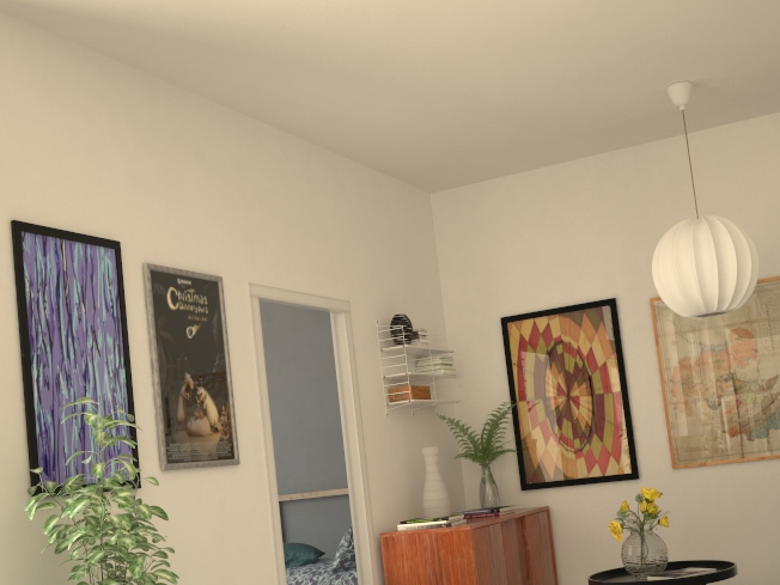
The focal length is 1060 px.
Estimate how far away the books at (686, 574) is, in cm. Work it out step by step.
Endpoints: (646, 577), (718, 568)
True span ≈ 36.8 cm
Apparent span = √((718 − 646)² + (577 − 568)²) = 73 px
Distance = focal length × true span / apparent span = 1060 × 36.8 / 73 = 534.4 cm
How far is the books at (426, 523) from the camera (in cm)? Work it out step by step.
Endpoints: (396, 526), (464, 519)
True span ≈ 38.0 cm
Apparent span = √((464 − 396)² + (526 − 519)²) = 68 px
Distance = focal length × true span / apparent span = 1060 × 38.0 / 68 = 592.4 cm
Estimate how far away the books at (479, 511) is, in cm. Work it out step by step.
Endpoints: (452, 516), (516, 507)
True span ≈ 39.0 cm
Apparent span = √((516 − 452)² + (516 − 507)²) = 65 px
Distance = focal length × true span / apparent span = 1060 × 39.0 / 65 = 636.0 cm
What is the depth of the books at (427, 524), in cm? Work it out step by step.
Endpoints: (396, 528), (464, 519)
True span ≈ 38.1 cm
Apparent span = √((464 − 396)² + (528 − 519)²) = 69 px
Distance = focal length × true span / apparent span = 1060 × 38.1 / 69 = 585.3 cm
